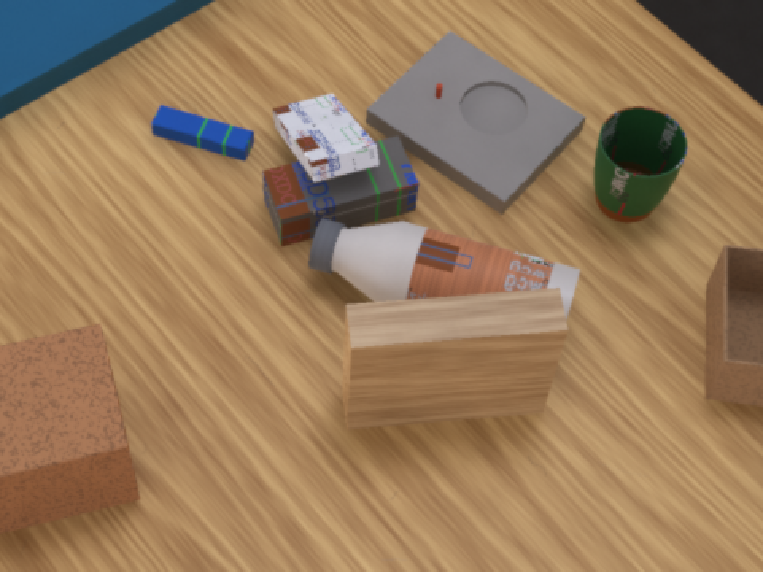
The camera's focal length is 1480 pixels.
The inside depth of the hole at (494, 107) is 5 millimetres.
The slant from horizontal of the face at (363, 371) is 90°.
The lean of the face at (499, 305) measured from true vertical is 90°.
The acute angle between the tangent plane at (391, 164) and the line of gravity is 90°.
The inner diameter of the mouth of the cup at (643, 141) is 49 millimetres.
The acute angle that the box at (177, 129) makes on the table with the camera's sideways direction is 18°.
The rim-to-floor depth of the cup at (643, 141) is 53 millimetres.
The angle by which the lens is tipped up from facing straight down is 31°.
